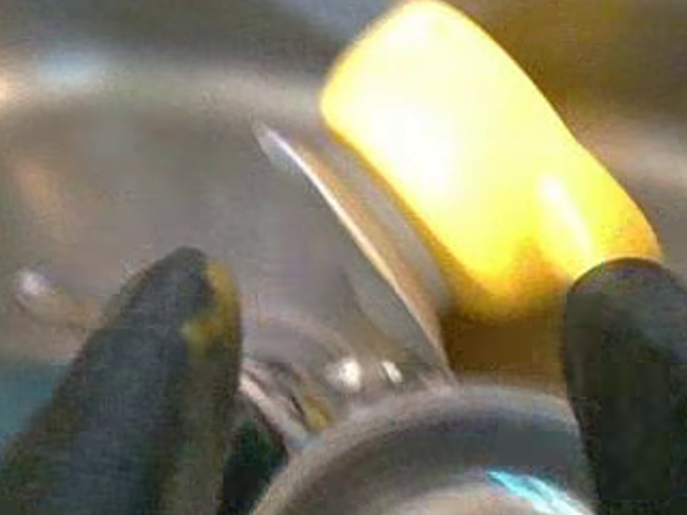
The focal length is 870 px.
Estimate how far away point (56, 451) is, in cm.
6.4
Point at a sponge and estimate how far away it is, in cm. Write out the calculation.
Pixel: (509, 200)
Opposite edges: (409, 216), (554, 113)
Apparent size = sqrt((554 - 409)^2 + (216 - 113)^2) = 178 px
Actual size ≈ 4.7 cm
Distance from the camera = focal length * actual size / apparent size = 870 * 4.7 / 178 = 23.0 cm
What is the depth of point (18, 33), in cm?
35.7
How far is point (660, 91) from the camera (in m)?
0.291
